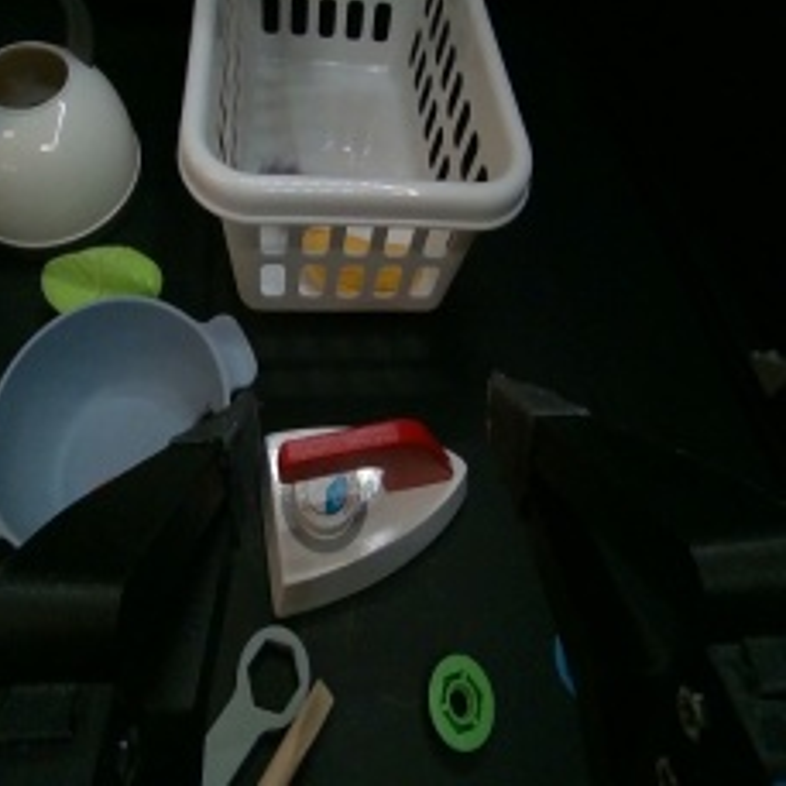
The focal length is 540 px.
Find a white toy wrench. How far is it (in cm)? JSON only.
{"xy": [255, 719], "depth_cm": 25.0}
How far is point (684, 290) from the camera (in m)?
0.437
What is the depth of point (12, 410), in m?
0.270
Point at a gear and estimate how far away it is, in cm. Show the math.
Pixel: (468, 701)
Opposite edges: (427, 703), (492, 703)
Apparent size = 492 - 427 = 65 px
Physical size ~ 3.3 cm
Depth = focal length * physical size / apparent size = 540 * 3.3 / 65 = 27.4 cm
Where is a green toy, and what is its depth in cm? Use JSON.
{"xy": [97, 269], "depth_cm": 33.5}
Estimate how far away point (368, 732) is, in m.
0.260
